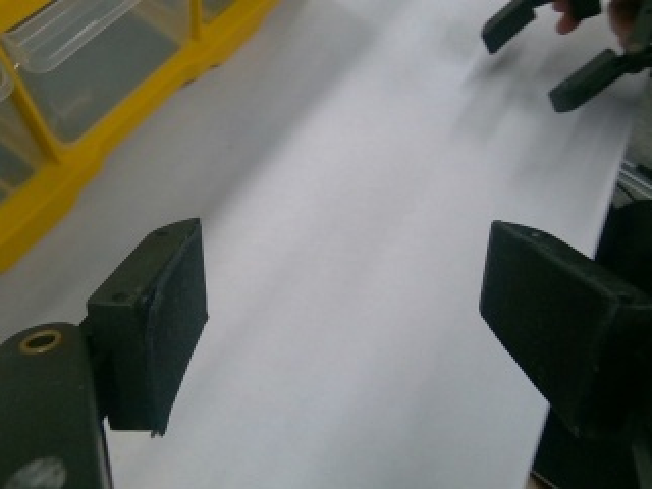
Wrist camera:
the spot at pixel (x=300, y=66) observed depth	12.9 inches.
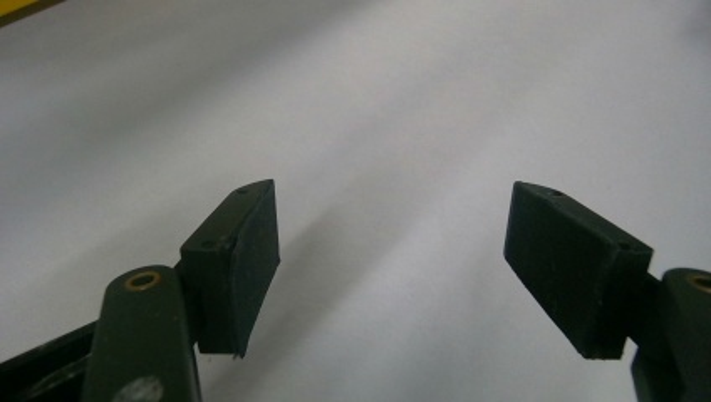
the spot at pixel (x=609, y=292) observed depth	2.7 inches.
